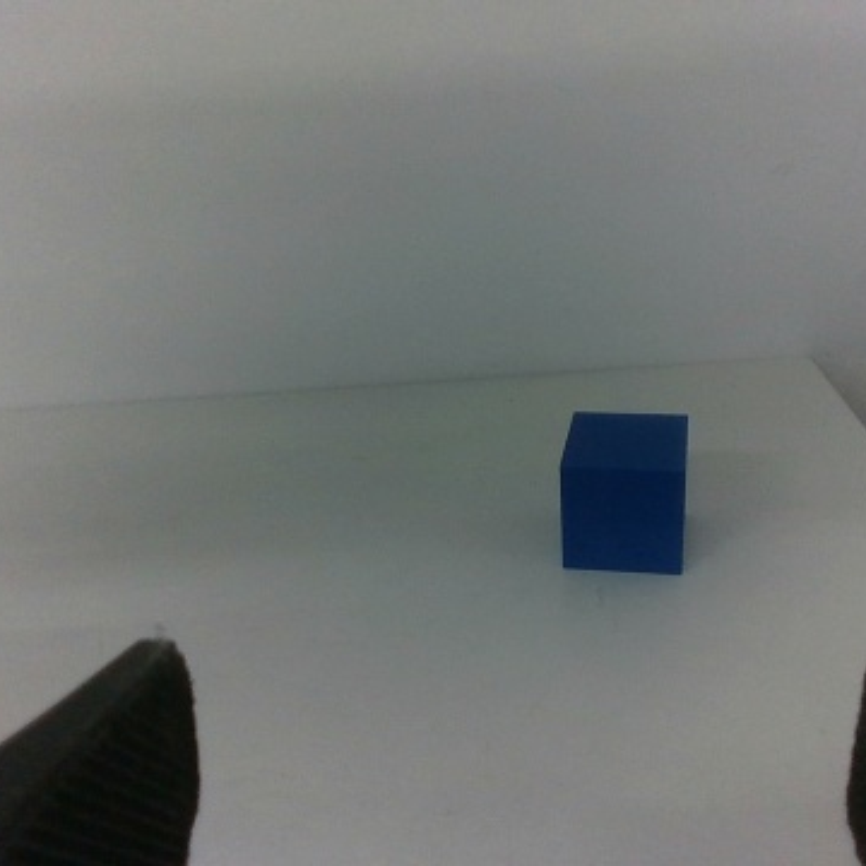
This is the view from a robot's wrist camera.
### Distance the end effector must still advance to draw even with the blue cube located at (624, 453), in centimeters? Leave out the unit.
32

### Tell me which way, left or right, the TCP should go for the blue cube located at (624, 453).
right

